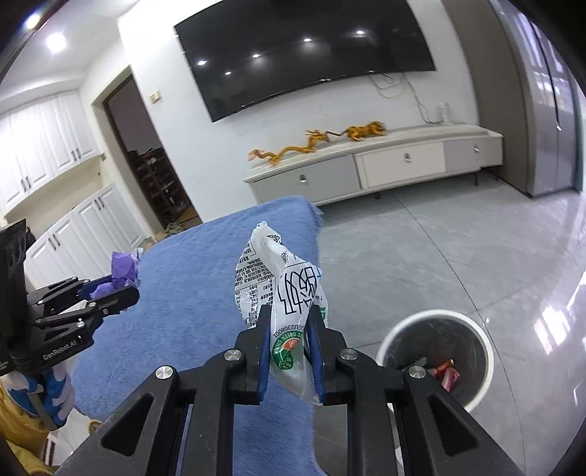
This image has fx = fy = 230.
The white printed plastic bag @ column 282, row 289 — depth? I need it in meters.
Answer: around 0.109 m
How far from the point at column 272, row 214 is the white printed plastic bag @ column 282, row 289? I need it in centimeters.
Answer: around 43.6 cm
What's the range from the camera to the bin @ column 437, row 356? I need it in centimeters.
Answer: around 42.9 cm
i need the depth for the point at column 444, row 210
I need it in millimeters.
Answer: around 1065 mm
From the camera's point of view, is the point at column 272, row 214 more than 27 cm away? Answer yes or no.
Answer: yes
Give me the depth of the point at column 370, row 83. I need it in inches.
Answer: around 42.4 in
